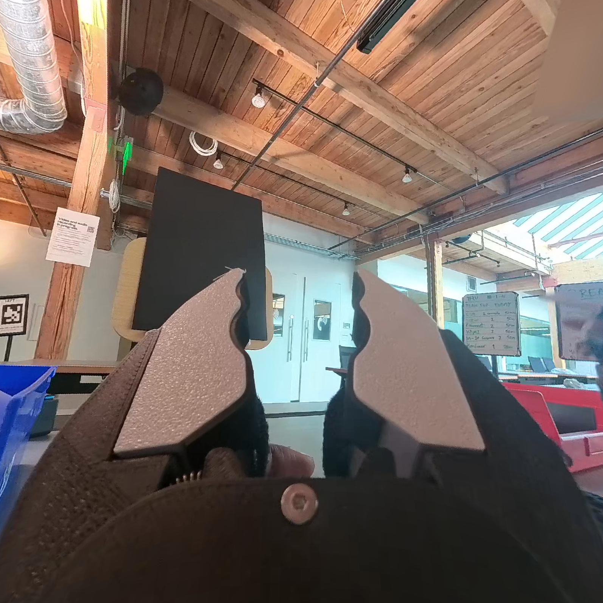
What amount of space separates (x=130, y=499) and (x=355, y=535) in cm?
3.9

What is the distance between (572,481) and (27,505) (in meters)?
0.10

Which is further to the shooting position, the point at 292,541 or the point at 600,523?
the point at 600,523

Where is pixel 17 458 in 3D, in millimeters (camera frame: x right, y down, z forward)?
(-274, 151, 299)

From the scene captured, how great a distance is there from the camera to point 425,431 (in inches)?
2.54

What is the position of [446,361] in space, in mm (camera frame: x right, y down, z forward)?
(39, 16, 81)

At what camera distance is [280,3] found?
226.6 cm

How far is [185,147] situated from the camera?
13.094ft

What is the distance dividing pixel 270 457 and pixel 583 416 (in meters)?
0.57

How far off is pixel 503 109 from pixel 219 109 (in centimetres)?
300.5

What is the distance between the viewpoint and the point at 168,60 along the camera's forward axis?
9.115 feet

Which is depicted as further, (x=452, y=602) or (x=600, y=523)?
(x=600, y=523)

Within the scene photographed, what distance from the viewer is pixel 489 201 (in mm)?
4439

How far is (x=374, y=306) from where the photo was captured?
101 mm

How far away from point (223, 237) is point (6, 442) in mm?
680

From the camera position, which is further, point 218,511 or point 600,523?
point 600,523

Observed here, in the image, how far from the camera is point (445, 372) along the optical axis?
0.08 meters

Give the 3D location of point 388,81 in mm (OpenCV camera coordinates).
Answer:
(840, -2116, 2866)

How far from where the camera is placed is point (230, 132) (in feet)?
11.02

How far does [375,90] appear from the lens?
2.87 m
